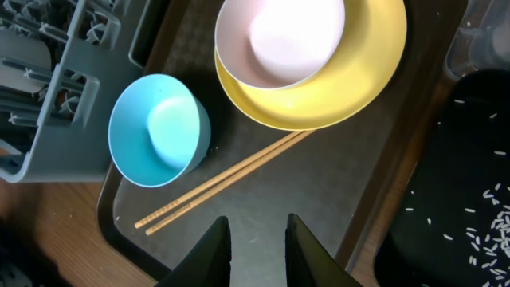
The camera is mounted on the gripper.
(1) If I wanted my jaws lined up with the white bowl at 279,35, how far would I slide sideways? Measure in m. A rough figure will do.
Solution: 0.03 to the right
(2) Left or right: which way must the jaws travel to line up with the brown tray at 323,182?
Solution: right
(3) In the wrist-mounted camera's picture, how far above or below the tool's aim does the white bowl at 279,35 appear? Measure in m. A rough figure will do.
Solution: 0.06 up
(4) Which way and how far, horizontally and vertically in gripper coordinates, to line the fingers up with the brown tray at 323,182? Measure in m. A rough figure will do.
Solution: 0.07 to the right, 0.07 down
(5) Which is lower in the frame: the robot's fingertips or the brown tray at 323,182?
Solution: the robot's fingertips
